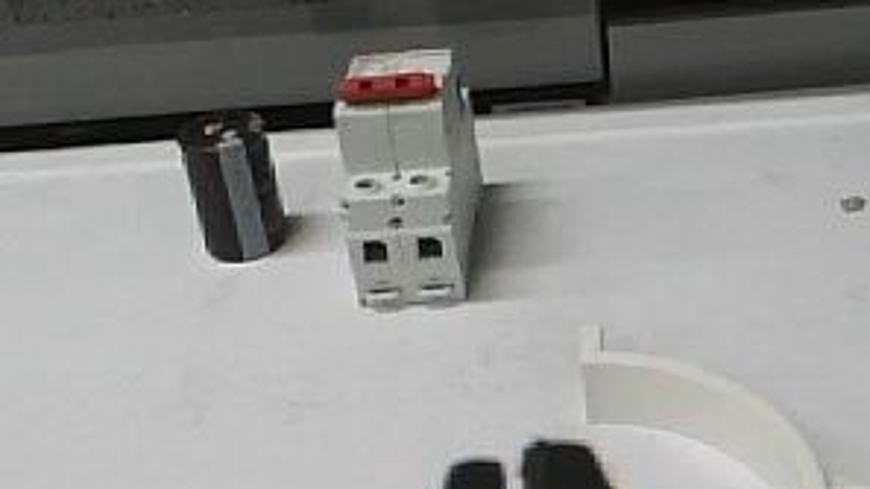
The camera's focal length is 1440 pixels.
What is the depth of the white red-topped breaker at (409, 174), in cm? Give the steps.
Actual span: about 8.1 cm
Opposite edges: (400, 54), (420, 302)
Apparent span = sqrt((420 - 400)^2 + (302 - 54)^2) = 249 px
Distance from the camera = focal length * actual span / apparent span = 1440 * 8.1 / 249 = 46.8 cm
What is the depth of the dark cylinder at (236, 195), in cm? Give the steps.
Actual span: about 5.1 cm
Opposite edges: (217, 118), (252, 260)
Apparent span = sqrt((252 - 217)^2 + (260 - 118)^2) = 146 px
Distance from the camera = focal length * actual span / apparent span = 1440 * 5.1 / 146 = 50.3 cm
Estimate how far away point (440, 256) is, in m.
0.459
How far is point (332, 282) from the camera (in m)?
0.487
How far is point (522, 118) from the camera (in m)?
0.577
